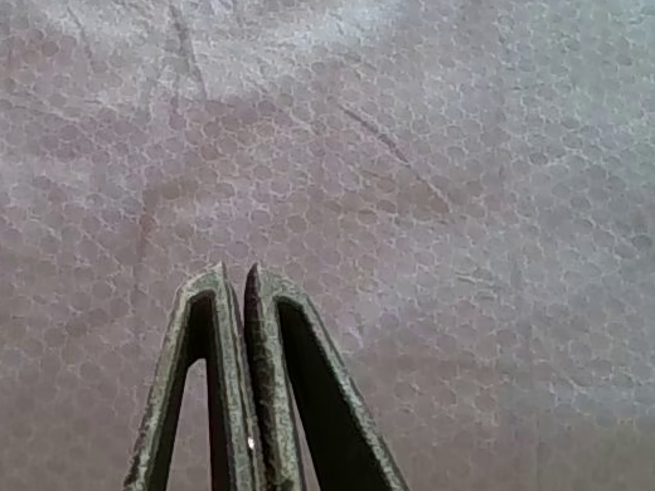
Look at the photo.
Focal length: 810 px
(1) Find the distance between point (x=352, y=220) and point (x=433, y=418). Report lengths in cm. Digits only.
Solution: 7.0
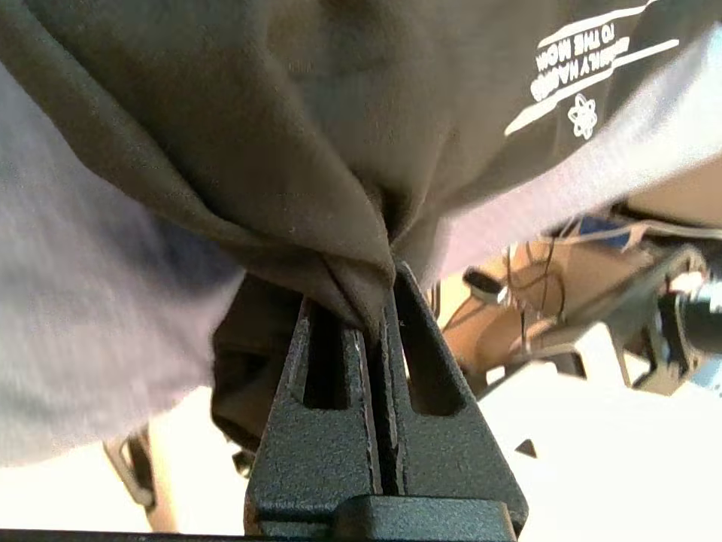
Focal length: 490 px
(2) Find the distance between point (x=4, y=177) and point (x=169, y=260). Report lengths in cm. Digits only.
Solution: 5.8
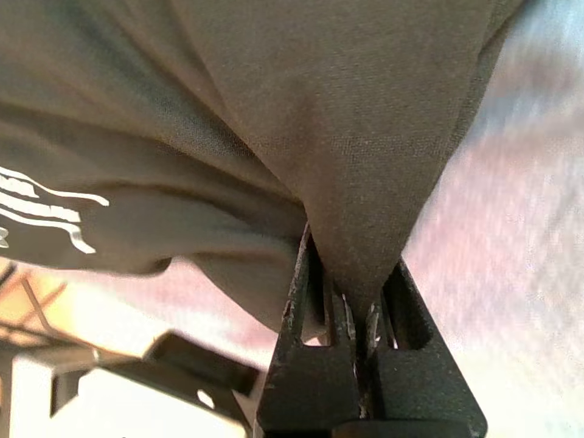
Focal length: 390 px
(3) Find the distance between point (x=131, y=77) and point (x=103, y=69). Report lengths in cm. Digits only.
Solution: 0.9
